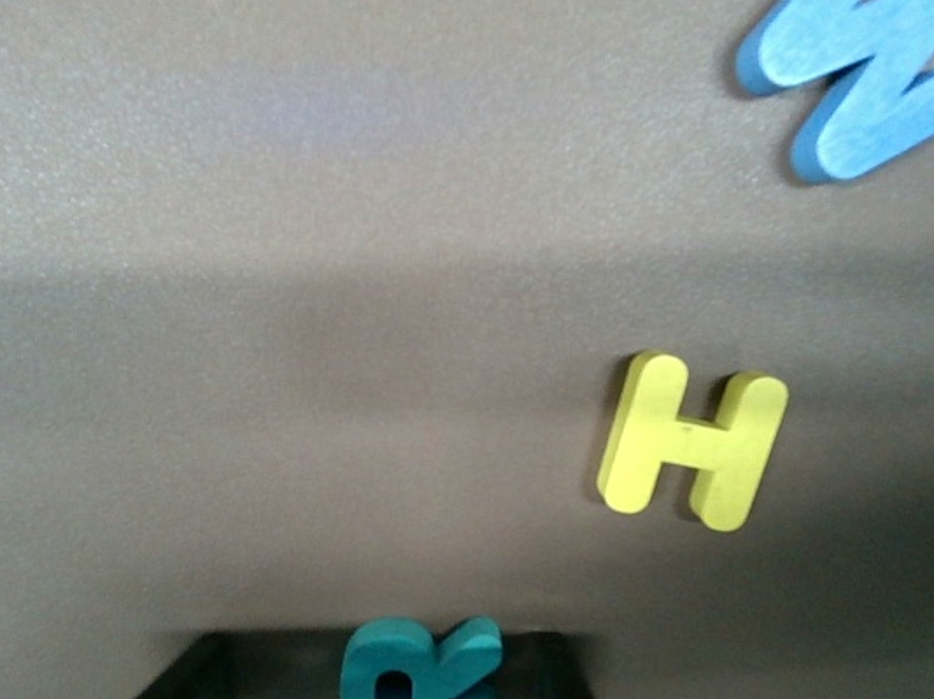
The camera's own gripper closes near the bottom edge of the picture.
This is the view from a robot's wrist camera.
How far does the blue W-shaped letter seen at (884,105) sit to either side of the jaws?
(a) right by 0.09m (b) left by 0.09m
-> a
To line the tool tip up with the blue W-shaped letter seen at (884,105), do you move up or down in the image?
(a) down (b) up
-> b
